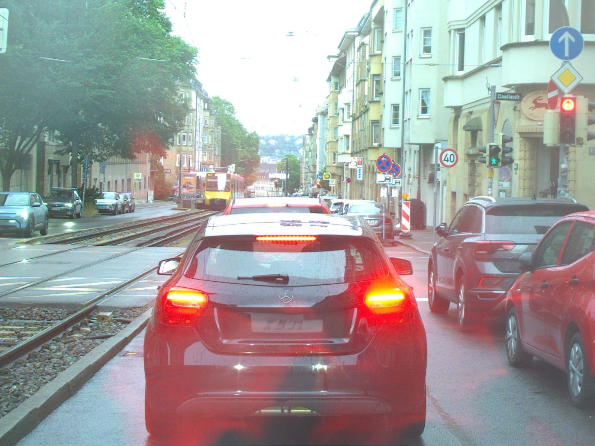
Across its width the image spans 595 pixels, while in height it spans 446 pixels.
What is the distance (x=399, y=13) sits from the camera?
238 ft

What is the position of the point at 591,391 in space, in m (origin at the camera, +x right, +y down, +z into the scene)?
(2.12, 1.21, 9.20)

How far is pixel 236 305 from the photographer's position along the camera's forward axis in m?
7.61

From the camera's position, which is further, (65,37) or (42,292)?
(65,37)

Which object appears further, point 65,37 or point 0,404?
point 65,37

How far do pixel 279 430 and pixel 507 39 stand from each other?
1386 inches

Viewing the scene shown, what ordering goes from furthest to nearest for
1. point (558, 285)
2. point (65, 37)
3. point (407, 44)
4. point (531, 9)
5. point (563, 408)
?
point (407, 44) > point (65, 37) > point (531, 9) > point (558, 285) > point (563, 408)

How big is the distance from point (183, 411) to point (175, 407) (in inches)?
2.2

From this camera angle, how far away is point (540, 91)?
3513 centimetres

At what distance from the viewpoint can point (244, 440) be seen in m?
7.93

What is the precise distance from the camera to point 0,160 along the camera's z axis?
7146cm

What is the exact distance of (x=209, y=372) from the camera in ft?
24.7

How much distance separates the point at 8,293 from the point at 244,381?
11.6m

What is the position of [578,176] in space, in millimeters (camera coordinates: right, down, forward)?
(7596, -1245, 34378)

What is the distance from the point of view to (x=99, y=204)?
78.1 m

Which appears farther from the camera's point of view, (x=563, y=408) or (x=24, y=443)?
(x=563, y=408)

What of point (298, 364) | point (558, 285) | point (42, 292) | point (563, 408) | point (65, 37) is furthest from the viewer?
point (65, 37)

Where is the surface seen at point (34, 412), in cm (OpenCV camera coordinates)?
(-178, 128, 864)

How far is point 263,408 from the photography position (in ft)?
24.7

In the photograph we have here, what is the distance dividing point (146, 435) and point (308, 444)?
3.60 ft

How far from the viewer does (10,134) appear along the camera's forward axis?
2326 inches

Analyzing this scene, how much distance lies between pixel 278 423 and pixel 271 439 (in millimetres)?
827

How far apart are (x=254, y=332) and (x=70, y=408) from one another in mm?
2330
